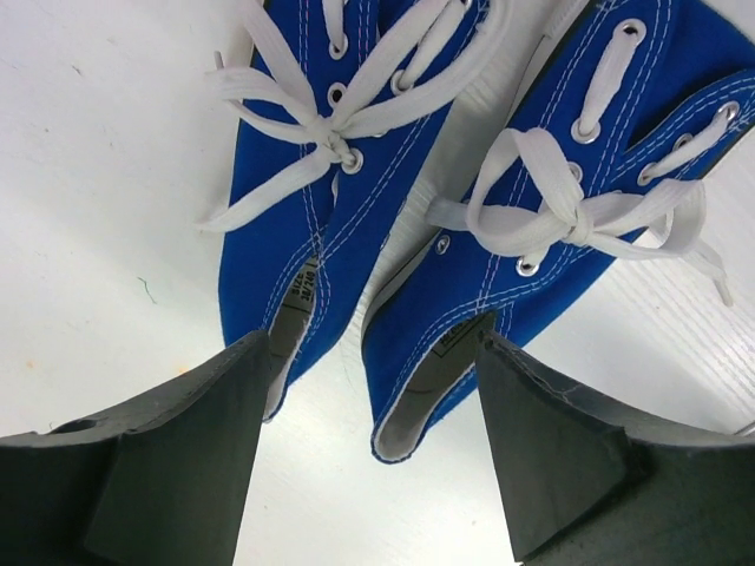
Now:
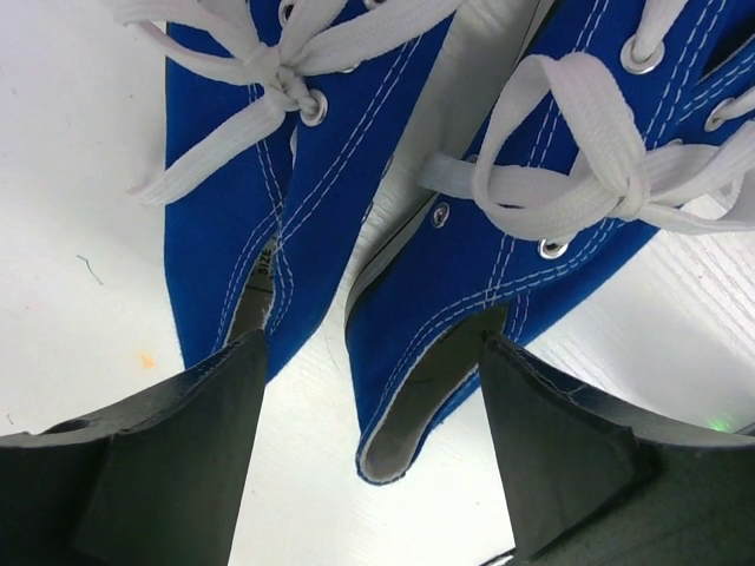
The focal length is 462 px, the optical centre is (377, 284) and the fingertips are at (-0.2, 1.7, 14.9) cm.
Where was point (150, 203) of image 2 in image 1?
[214, 230]
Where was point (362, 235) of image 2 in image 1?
[378, 265]
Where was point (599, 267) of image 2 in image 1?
[567, 288]
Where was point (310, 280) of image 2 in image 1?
[343, 291]
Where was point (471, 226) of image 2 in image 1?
[466, 251]
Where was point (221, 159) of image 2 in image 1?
[276, 197]
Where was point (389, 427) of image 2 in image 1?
[398, 416]
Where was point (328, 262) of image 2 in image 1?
[356, 276]
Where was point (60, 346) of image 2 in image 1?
[109, 357]
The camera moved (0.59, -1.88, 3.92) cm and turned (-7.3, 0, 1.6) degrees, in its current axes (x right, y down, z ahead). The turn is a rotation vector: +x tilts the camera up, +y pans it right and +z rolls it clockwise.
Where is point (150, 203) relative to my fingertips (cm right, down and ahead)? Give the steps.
Match in image 1: (214, 230)
Lens distortion: small
Corrected for the turn = (214, 230) rotated by (7.3, 0, -1.6) degrees = (208, 174)
Shift in x = 208 − 150 = 58 px
Pixels from centre = 208 − 377 = -169 px
Depth = (focal length × move right − pixels from centre × move ahead) / shift = (462 × 0.59 − (-169) × 3.92) / 58 = (272.58 − (-662.48)) / 58 = 935.06 / 58 = 16.1 cm
Right of the camera = (x − centre x) × depth / focal length = (150 − 377) × 16.1 / 462 = -7.9 cm
Down from the camera = (y − centre y) × depth / focal length = (203 − 284) × 16.1 / 462 = -2.8 cm
Offset = (right, down, depth) − fingertips = (-7.9, -2.8, 16.1) − (-0.2, 1.7, 14.9) = (-7.7, -4.5, 1.2) cm
Would closing now pinch that exact spot? no
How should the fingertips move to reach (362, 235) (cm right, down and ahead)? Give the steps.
Match in image 1: (378, 265)
Lens distortion: small
Corrected for the turn = (378, 265) rotated by (7.3, 0, -1.6) degrees = (377, 205)
Shift in y = 205 − 235 = -30 px
Pixels from centre = 205 − 284 = -79 px
Depth = (focal length × move down − pixels from centre × move ahead) / shift = (462 × (-1.88) − (-79) × 3.92) / (-30) = (-868.56 − (-309.68)) / (-30) = -558.88 / (-30) = 18.6 cm
Right of the camera = (x − centre x) × depth / focal length = (362 − 377) × 18.6 / 462 = -0.6 cm
Down from the camera = (y − centre y) × depth / focal length = (235 − 284) × 18.6 / 462 = -2.0 cm
Offset = (right, down, depth) − fingertips = (-0.6, -2.0, 18.6) − (-0.2, 1.7, 14.9) = (-0.4, -3.7, 3.7) cm
Would closing now pinch that exact spot? no
